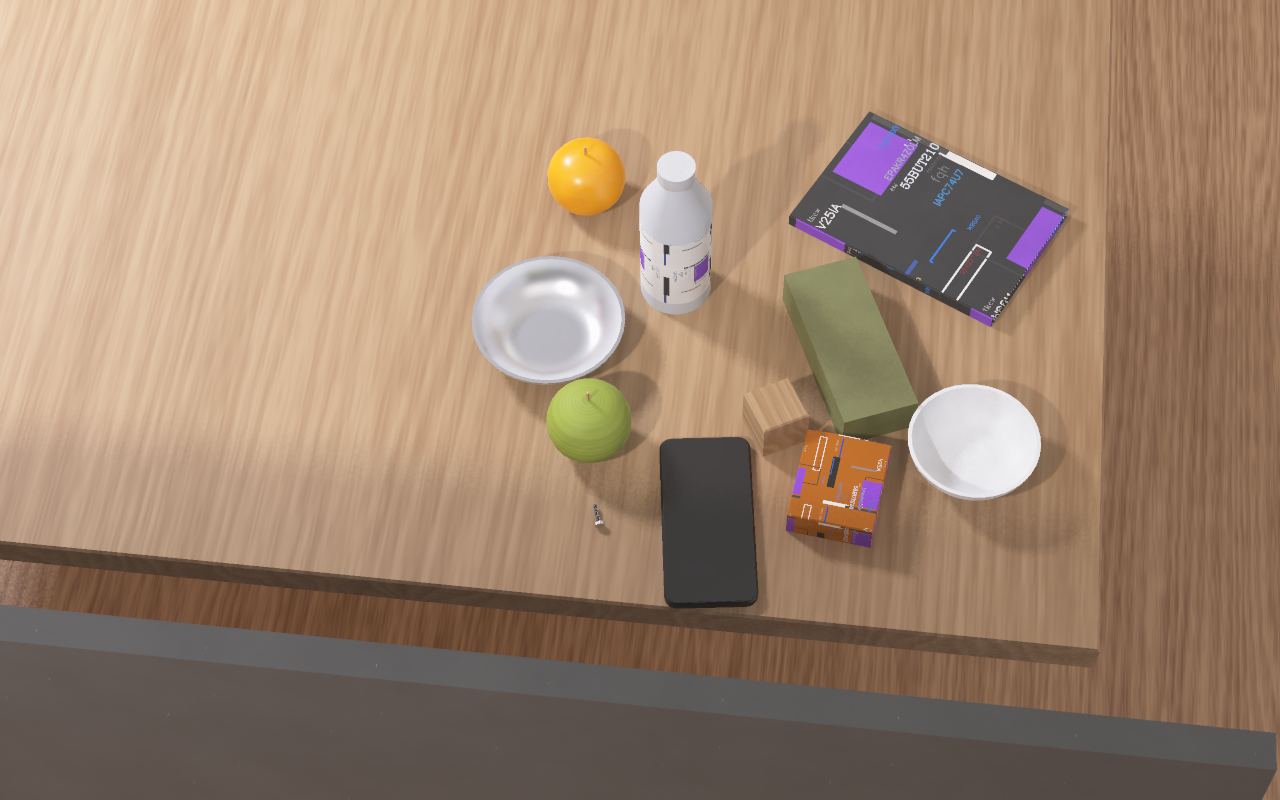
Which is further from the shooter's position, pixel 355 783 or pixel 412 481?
pixel 412 481

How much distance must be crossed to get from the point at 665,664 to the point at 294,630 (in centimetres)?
38.5

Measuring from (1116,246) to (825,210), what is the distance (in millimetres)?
841

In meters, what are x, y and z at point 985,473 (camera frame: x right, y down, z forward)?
(0.270, 0.058, 1.959)

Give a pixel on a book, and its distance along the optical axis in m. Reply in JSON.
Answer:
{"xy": [929, 218], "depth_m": 2.081}

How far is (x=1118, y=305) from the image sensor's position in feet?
9.158

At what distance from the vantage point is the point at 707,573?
190.9 cm

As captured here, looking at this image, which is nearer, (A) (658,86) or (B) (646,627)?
(A) (658,86)

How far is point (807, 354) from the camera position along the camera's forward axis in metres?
2.015

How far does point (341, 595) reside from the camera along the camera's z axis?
260.6cm

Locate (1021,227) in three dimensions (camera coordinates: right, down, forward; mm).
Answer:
(316, -143, 2076)

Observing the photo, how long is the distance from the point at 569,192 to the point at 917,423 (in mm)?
349

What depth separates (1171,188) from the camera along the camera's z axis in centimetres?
287.8

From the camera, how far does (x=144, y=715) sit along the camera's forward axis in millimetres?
1320

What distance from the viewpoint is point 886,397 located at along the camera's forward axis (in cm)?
196.1

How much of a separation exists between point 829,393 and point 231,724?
0.771 m

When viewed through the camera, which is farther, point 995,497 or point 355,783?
point 995,497

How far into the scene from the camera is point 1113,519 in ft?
8.679
